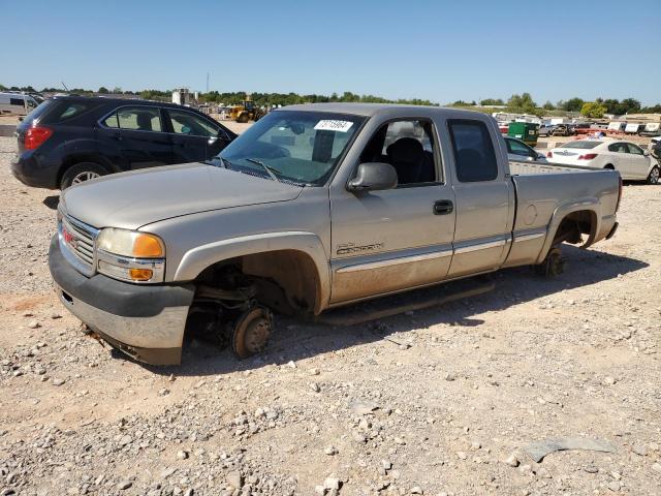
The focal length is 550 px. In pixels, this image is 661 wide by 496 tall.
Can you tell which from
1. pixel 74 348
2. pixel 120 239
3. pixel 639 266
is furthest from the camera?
pixel 639 266

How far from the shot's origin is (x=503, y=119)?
189ft

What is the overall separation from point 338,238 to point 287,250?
39cm

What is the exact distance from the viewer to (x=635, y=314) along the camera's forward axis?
546cm

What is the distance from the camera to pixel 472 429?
3295 mm

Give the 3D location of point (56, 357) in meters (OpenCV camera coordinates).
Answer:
(-1.90, 0.75, 3.81)

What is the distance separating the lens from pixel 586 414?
3547mm

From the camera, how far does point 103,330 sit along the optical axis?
133 inches

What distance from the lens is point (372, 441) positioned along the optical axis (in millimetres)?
3100

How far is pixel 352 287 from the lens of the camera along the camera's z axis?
418cm

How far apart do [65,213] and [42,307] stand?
4.05ft

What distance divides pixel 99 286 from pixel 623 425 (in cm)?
335

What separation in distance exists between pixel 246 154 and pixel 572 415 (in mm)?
3073

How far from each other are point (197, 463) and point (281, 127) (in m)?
2.81

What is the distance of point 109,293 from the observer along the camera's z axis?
10.8ft

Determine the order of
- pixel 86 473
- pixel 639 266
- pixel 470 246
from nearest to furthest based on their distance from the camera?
pixel 86 473 → pixel 470 246 → pixel 639 266

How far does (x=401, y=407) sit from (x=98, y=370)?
2016mm

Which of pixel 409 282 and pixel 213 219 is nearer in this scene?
pixel 213 219

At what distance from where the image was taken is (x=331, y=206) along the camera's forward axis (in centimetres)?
391

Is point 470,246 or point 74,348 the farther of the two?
point 470,246

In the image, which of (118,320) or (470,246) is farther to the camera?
(470,246)

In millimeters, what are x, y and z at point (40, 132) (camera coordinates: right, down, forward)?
(-4232, -1682, 8047)

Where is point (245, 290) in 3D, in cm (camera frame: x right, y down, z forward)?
(-59, 30, 385)
